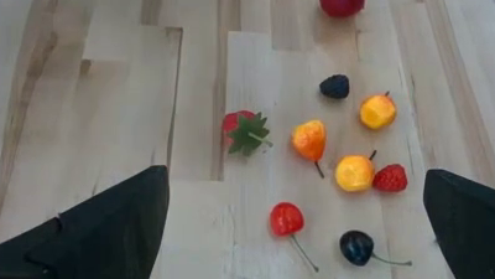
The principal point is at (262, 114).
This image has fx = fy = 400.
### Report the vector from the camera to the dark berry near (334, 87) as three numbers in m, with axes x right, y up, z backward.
(0.066, 0.024, -0.362)

